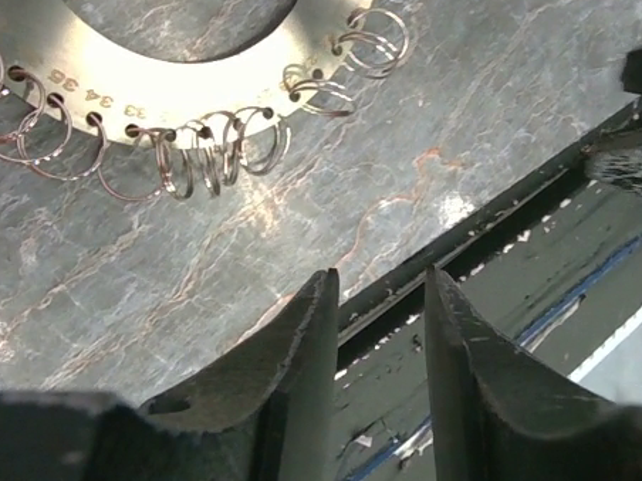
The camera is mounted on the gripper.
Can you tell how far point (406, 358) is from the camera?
289 millimeters.

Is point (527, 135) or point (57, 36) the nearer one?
Point (57, 36).

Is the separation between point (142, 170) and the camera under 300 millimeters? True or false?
True.

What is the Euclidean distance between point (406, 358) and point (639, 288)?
183 millimeters.

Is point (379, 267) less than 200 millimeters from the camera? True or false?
False.

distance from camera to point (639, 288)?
372 millimeters.

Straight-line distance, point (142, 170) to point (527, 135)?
177 millimeters.

